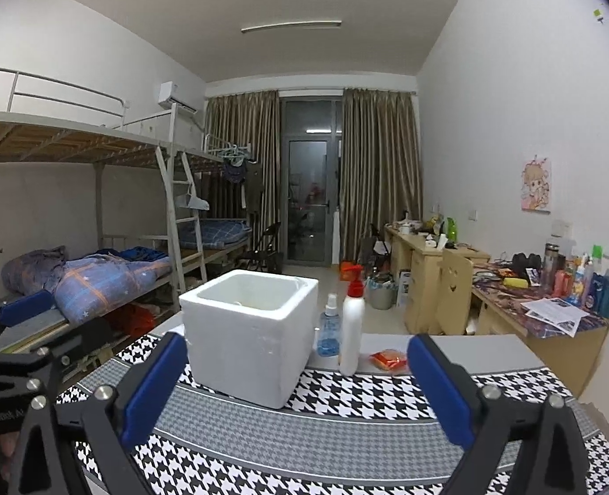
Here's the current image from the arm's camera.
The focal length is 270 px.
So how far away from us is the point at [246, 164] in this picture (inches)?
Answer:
123.3 inches.
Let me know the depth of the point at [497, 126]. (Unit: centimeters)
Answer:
147.4 centimeters.
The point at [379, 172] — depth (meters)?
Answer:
3.698 meters.
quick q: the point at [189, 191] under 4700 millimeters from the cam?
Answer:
Yes.
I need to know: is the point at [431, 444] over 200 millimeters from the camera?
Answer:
Yes.
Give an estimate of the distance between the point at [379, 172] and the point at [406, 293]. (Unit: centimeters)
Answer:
190.6 centimeters.
